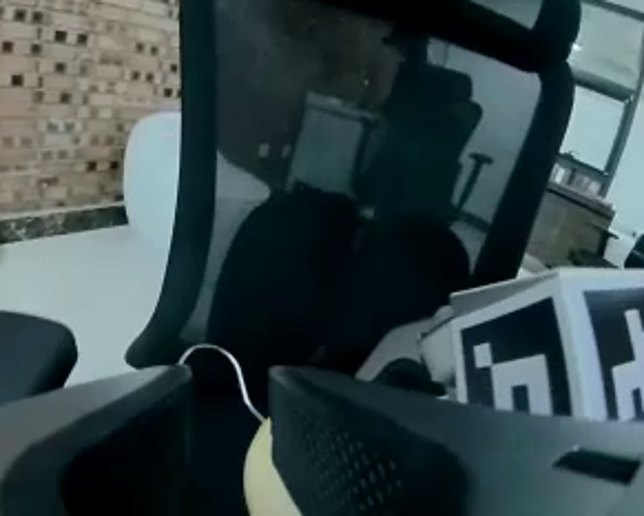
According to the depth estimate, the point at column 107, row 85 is 1.24 metres from the camera.
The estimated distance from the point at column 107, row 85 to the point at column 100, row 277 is 0.93 metres.
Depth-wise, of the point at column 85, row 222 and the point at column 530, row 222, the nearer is the point at column 530, row 222.
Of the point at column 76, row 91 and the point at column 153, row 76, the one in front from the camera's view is the point at column 76, row 91.
